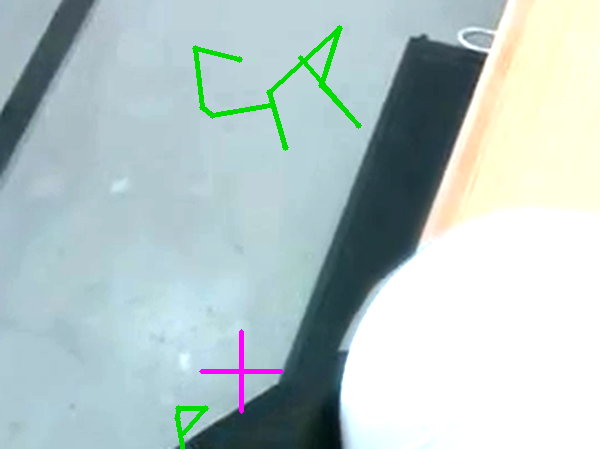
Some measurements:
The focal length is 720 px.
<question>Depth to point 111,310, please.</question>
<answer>1.36 m</answer>
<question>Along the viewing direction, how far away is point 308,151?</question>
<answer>1.35 m</answer>
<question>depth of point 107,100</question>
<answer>1.53 m</answer>
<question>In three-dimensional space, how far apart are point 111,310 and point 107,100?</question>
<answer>0.43 m</answer>
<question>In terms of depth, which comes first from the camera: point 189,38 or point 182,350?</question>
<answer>point 182,350</answer>
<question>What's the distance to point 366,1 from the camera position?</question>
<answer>1.42 m</answer>
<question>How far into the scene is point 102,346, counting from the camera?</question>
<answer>1.35 m</answer>
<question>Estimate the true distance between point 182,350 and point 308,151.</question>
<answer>0.41 m</answer>
